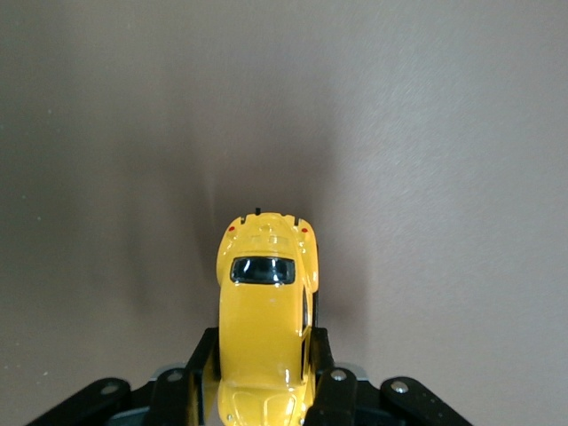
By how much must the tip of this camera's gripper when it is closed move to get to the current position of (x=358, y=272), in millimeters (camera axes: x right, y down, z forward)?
(46, -34, 7)

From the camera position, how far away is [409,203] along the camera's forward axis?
16.3 centimetres

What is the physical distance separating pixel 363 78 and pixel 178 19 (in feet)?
0.288

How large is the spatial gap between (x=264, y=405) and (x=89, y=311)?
0.365 ft

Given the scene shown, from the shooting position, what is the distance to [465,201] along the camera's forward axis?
0.528 feet

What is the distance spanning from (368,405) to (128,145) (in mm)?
153

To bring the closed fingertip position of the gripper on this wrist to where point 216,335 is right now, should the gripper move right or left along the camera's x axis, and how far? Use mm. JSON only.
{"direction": "left", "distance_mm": 20}

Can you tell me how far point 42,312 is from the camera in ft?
0.621

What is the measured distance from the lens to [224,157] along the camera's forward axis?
0.542ft

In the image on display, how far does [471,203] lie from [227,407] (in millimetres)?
144

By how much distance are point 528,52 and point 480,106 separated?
0.028 metres

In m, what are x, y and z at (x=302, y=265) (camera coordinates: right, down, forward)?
(0.006, 0.020, 0.143)

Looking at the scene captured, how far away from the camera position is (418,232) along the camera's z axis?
0.166 meters

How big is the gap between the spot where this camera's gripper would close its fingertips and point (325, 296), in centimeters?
3.8

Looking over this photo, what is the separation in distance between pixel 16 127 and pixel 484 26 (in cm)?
22.4

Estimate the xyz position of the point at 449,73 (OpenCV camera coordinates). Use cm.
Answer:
(7.2, -6.4, 15.1)

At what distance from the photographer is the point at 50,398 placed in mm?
200

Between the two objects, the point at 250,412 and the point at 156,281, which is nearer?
the point at 250,412

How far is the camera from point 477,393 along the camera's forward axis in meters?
0.179

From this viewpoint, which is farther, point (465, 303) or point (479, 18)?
point (465, 303)

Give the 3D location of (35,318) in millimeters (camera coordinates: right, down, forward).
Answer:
(-141, 57, 190)

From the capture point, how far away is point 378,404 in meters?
0.107

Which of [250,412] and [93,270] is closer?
[250,412]

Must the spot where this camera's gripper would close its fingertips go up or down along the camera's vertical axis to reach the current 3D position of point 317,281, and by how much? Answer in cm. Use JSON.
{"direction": "up", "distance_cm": 3.4}

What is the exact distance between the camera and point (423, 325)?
17.4 cm
